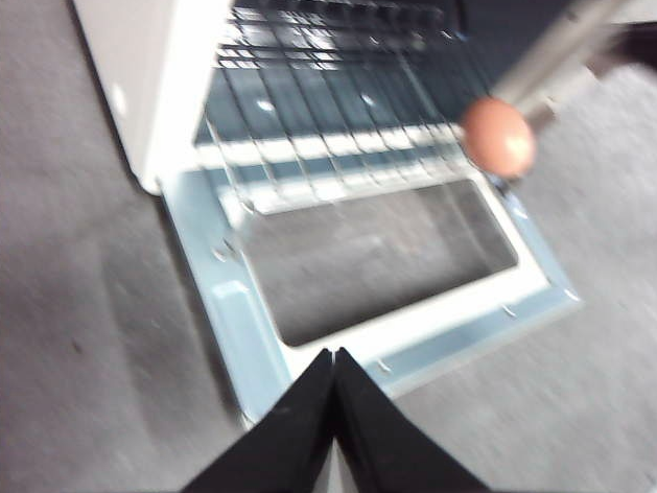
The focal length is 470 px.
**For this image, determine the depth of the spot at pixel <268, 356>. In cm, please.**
26

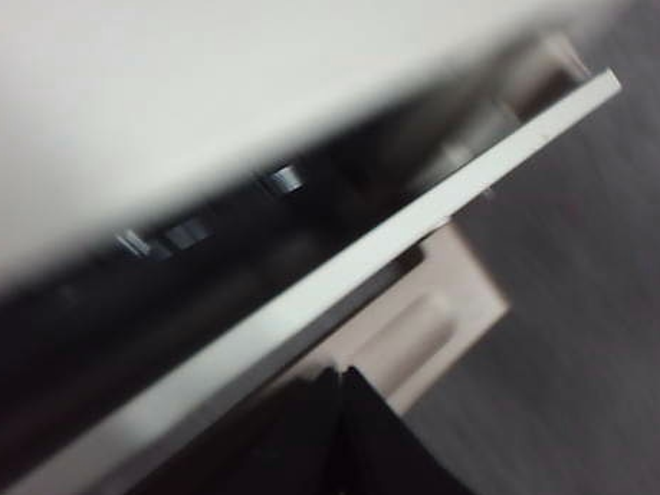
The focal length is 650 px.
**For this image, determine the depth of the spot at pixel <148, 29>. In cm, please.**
13

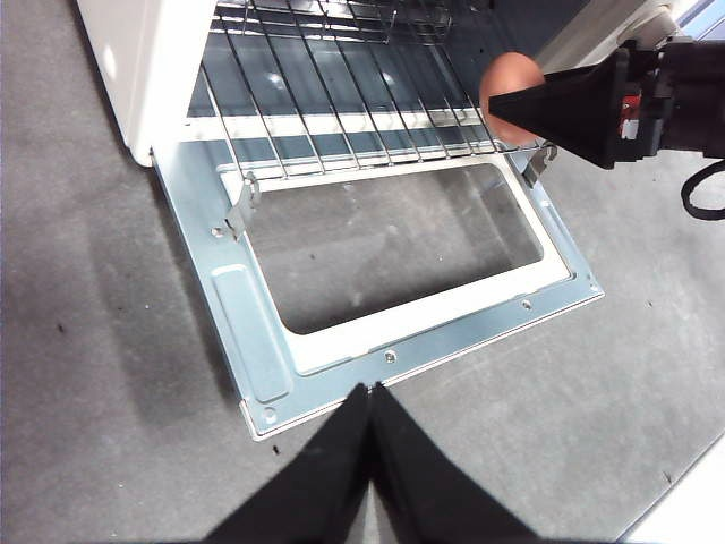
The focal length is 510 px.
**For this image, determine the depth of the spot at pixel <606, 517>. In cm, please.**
37

